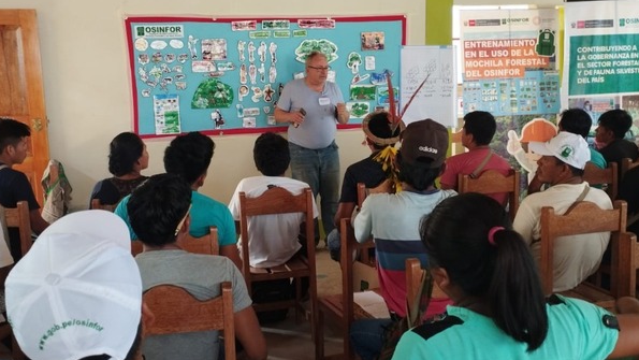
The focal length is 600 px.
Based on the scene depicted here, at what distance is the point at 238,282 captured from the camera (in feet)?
5.66

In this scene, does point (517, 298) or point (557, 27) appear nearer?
point (517, 298)

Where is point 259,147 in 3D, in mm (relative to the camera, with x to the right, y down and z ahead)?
(-327, -175, 3264)

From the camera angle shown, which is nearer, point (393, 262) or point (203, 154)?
point (393, 262)

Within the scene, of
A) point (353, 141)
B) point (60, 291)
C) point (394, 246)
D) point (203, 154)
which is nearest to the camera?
point (60, 291)

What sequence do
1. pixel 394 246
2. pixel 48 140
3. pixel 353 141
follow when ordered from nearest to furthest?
pixel 394 246
pixel 48 140
pixel 353 141

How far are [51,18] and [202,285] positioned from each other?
345 cm

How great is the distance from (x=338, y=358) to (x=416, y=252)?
0.89 meters

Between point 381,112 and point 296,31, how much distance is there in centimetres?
166

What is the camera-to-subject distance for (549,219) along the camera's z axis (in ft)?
7.25

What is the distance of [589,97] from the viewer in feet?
18.6

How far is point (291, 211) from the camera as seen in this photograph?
298 centimetres

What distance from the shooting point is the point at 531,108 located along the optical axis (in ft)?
18.5

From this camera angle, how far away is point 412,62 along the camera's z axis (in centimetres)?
526

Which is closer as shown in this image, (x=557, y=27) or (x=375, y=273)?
(x=375, y=273)

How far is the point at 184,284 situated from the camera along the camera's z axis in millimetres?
1628

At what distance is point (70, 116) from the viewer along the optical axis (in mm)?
4450

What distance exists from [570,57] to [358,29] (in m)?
2.05

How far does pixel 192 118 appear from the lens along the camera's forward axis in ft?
15.5

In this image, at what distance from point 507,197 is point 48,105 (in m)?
3.27

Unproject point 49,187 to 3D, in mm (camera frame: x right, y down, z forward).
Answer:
(-1842, 51, 4087)

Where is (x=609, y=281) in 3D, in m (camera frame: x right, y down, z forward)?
(1.47, 0.51, 3.08)

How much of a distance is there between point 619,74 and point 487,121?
288 centimetres
